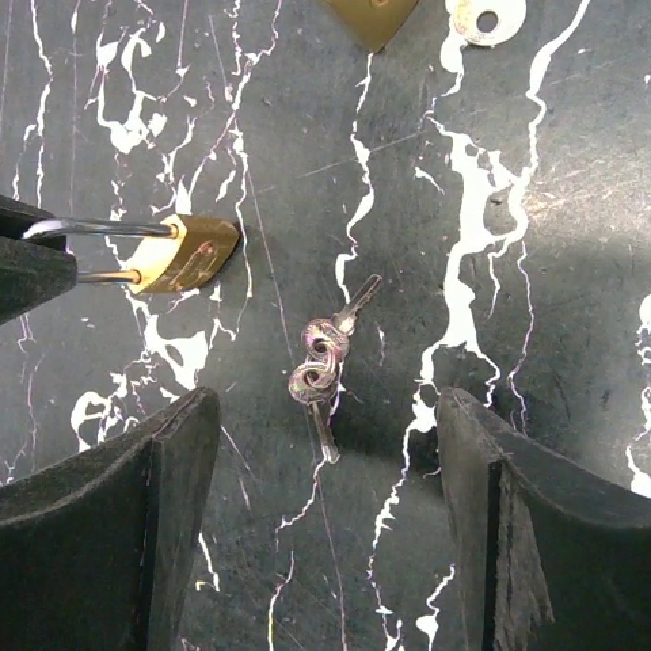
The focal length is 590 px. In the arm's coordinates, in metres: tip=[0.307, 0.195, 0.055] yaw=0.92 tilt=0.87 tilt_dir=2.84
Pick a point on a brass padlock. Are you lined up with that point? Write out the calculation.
Brass padlock: pixel (185, 250)
Spot straight below the gripper: (378, 378)
Gap right in the image ≈ -0.052 m
Gap up in the image ≈ 0.041 m
Image right, in the arm's axes = (cos(yaw), sin(yaw)) = (cos(0.92), sin(0.92)) = (0.606, 0.796)
Image up, in the arm's axes = (-sin(yaw), cos(yaw)) = (-0.796, 0.606)
Move = gap right × image right + gap up × image up = -0.052 × (0.606, 0.796) + 0.041 × (-0.796, 0.606) = (-0.064, -0.017) m
Goal = tip + move = (0.307, 0.195) + (-0.064, -0.017) = (0.243, 0.178) m
Length of the move = √((-0.064)² + (-0.017)²) = 0.066 m
Lined up (within 0.02 m)? 0.066 ≥ 0.02, so no
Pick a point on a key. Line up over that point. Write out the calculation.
Key: pixel (318, 407)
Spot straight below the gripper: (378, 378)
Gap right in the image ≈ -0.021 m
Gap up in the image ≈ -0.010 m
Image right, in the arm's axes = (cos(yaw), sin(yaw)) = (cos(0.92), sin(0.92)) = (0.606, 0.796)
Image up, in the arm's axes = (-sin(yaw), cos(yaw)) = (-0.796, 0.606)
Move = gap right × image right + gap up × image up = -0.021 × (0.606, 0.796) + (-0.010) × (-0.796, 0.606) = (-0.005, -0.023) m
Goal = tip + move = (0.307, 0.195) + (-0.005, -0.023) = (0.302, 0.172) m
Length of the move = √((-0.005)² + (-0.023)²) = 0.024 m
Lined up to begin with (within 0.02 m)? 0.024 ≥ 0.02, so no
